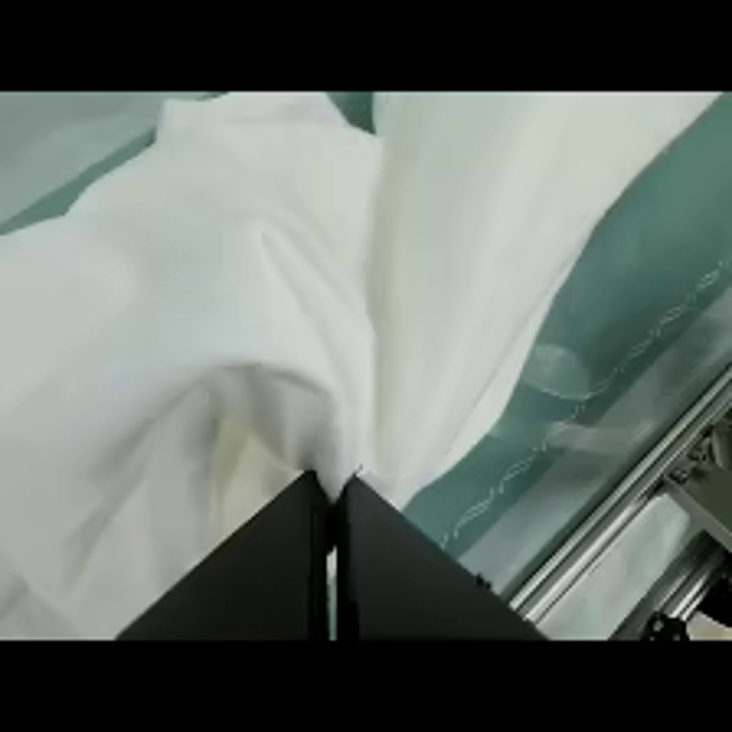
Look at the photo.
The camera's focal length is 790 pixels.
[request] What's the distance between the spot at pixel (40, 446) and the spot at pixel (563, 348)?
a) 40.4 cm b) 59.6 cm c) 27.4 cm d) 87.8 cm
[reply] c)
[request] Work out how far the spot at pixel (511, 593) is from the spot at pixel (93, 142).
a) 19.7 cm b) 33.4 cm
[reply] b)
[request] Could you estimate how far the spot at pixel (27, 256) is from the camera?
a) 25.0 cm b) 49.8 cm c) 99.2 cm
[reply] a)
